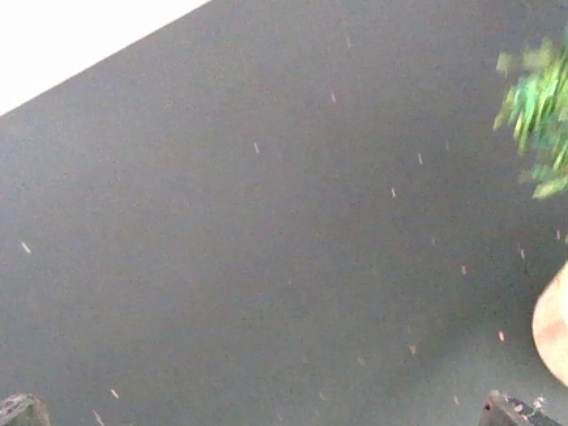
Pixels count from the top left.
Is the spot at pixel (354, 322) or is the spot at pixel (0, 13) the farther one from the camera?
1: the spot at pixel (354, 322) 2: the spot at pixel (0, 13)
2
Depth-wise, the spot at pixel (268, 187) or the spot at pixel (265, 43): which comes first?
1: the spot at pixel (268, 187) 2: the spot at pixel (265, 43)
1
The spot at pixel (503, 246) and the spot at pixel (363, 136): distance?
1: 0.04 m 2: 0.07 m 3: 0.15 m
3
